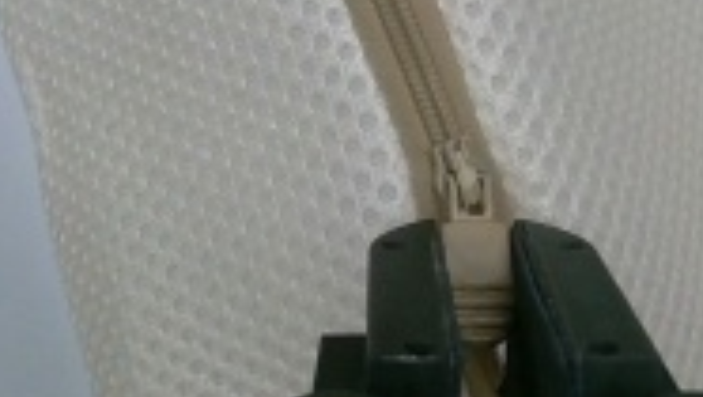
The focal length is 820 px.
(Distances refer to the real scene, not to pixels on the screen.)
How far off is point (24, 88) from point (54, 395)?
54mm

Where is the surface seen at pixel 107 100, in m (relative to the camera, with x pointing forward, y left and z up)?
(0.122, 0.035, 0.014)

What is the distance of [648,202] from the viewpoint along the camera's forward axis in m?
0.120

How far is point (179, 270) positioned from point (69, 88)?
0.114 ft

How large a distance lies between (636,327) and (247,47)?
60 millimetres

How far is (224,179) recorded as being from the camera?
0.109 metres

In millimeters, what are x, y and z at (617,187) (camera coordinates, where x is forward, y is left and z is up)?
(114, -38, 2)

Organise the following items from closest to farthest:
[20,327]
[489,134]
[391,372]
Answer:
[391,372] < [489,134] < [20,327]

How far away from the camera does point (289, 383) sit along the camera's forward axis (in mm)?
108

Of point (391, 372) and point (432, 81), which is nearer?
point (391, 372)

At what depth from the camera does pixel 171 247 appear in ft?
0.378

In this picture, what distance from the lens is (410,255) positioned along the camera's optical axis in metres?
0.092

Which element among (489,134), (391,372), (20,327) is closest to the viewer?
(391,372)

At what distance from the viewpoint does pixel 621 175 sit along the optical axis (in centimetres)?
11.5

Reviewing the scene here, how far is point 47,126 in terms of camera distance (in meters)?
0.137

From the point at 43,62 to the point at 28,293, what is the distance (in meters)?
0.043

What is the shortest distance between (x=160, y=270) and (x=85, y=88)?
0.030 meters

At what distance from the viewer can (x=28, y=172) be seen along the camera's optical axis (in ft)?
0.507

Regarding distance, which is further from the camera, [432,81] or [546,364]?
[432,81]

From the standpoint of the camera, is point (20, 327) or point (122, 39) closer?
point (122, 39)

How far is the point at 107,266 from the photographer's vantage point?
12.3 cm

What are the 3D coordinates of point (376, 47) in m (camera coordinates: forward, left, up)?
(0.102, -0.003, 0.019)
